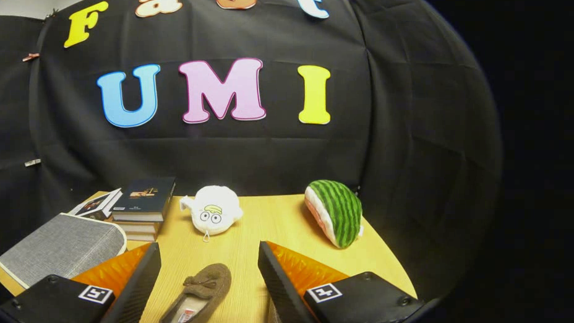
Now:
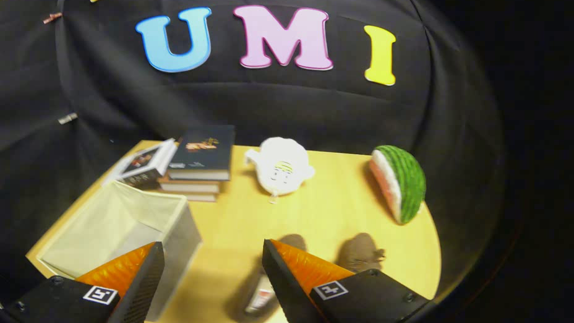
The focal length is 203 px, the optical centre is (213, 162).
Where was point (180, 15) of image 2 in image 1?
[134, 71]
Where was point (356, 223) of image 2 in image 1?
hidden
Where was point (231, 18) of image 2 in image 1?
[176, 74]
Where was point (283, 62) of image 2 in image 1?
[220, 115]
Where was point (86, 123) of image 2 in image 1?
[48, 169]
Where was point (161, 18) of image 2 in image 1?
[118, 73]
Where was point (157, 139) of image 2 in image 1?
[109, 190]
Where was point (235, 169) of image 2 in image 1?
[174, 215]
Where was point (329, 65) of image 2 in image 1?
[262, 114]
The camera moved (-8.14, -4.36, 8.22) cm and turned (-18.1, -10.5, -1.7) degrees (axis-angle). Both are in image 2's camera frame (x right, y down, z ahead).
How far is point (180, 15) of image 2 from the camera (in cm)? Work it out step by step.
Same point in image 1: (134, 71)
Lens distortion: too large to triangulate
Estimated depth: about 58.4 cm
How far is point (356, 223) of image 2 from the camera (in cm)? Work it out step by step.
Same point in image 1: hidden, so can't triangulate
Estimated depth: about 41.2 cm
